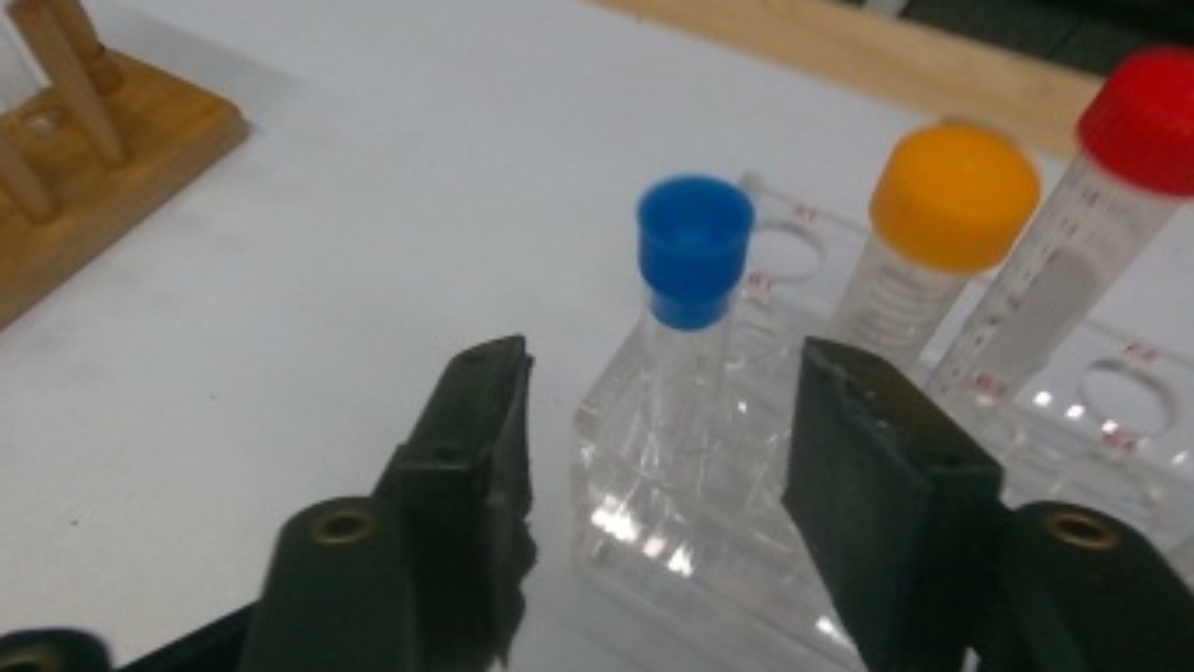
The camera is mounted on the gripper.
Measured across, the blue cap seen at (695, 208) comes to 1.4 centimeters.
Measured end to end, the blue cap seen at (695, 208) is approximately 2.2 centimeters.
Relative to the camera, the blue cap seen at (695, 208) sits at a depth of 10.7 centimeters.
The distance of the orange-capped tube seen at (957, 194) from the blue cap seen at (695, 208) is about 3.6 centimeters.
